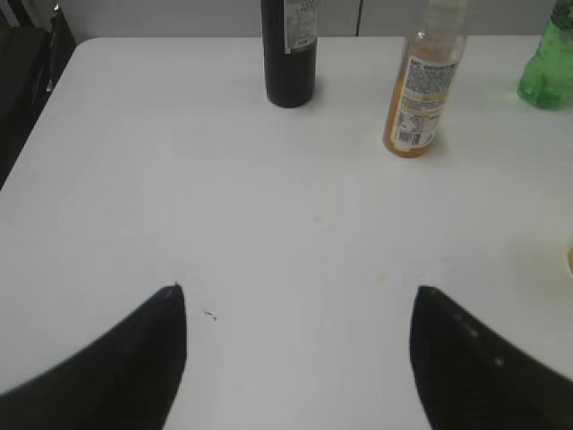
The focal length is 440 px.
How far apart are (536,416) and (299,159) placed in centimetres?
41.2

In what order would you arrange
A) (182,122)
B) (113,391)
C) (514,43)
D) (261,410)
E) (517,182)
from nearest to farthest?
(113,391)
(261,410)
(517,182)
(182,122)
(514,43)

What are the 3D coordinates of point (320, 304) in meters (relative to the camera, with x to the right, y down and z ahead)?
(0.026, 0.086, 0.367)

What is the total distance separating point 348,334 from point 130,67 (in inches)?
17.03

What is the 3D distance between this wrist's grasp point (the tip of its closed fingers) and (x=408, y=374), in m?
0.25

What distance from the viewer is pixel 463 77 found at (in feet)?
1.81

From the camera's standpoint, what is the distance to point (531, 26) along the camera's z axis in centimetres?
59.8

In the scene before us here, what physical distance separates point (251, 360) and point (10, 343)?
0.19m

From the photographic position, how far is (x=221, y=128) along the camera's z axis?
49.8 centimetres

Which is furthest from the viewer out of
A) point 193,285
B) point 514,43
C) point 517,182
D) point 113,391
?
point 514,43

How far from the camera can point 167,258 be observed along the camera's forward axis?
1.294 ft

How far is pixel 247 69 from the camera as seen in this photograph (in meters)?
0.56

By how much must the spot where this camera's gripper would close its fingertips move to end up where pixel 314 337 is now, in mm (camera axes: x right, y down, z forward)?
(18, 76, 230)

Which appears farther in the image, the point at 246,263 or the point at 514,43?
the point at 514,43

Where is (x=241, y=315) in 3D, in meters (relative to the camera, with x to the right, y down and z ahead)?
(-0.039, 0.094, 0.361)

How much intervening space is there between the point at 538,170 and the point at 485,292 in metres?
0.16

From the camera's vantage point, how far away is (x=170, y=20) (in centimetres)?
59.3

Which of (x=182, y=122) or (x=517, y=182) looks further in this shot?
(x=182, y=122)

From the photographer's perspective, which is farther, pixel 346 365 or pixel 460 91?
pixel 460 91

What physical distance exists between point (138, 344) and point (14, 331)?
1.099 feet

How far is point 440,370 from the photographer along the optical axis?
99 mm

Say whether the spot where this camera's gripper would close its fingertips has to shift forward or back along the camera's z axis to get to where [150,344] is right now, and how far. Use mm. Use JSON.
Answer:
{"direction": "back", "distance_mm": 26}

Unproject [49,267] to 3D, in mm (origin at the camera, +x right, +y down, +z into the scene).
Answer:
(-210, 58, 390)

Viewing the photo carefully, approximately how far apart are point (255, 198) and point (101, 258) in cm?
15.0

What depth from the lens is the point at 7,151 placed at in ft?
1.75

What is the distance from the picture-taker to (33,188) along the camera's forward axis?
445mm

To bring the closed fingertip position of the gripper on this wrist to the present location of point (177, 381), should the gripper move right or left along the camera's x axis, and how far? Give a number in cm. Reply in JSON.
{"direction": "left", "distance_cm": 3.1}
